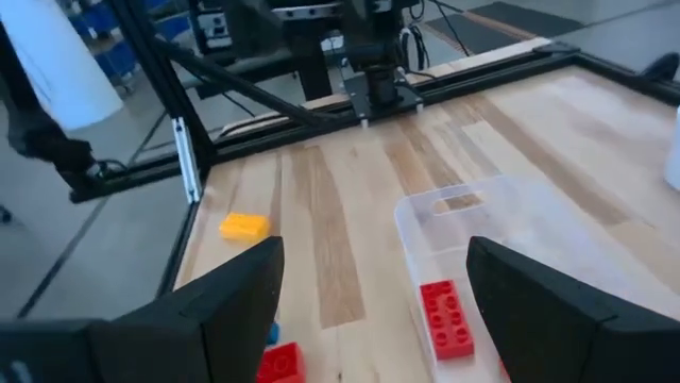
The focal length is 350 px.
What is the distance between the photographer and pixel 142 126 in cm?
347.0

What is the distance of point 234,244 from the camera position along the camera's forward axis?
18.53 inches

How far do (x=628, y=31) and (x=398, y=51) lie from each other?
331.3 cm

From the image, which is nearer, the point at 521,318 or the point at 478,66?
the point at 521,318

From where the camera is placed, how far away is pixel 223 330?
6.5 centimetres

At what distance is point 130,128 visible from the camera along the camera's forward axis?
3.498 meters

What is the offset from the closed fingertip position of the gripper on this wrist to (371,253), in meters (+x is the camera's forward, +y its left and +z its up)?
(0.293, -0.021, -0.054)

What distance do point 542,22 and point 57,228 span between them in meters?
4.501

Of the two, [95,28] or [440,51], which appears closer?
[440,51]

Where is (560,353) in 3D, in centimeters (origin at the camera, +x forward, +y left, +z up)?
(6.7, -4.3, -3.2)

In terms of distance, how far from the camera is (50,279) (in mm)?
1902

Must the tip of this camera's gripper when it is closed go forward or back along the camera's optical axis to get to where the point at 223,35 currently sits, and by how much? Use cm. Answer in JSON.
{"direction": "forward", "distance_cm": 18.5}

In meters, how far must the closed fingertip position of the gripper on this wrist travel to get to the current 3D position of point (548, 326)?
0.051

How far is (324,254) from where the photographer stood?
0.417 metres

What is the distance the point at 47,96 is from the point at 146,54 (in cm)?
398.8

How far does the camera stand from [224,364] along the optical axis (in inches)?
2.60

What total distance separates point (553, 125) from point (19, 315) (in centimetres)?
242.4

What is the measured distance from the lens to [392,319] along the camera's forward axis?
331mm

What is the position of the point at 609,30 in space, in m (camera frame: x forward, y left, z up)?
(2.895, -2.259, 1.373)

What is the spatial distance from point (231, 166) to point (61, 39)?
155.38 inches

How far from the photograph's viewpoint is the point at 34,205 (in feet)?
8.801

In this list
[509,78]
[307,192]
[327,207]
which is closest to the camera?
[327,207]

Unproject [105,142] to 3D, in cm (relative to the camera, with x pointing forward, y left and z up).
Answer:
(332.4, 232.7, 48.5)

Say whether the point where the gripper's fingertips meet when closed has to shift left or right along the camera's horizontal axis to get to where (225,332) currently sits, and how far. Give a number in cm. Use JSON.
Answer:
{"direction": "left", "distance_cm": 3.3}

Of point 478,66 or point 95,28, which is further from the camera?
point 95,28

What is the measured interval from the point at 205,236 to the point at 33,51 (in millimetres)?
4066

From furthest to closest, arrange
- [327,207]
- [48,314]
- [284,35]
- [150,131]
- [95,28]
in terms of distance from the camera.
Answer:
[95,28] → [150,131] → [48,314] → [327,207] → [284,35]
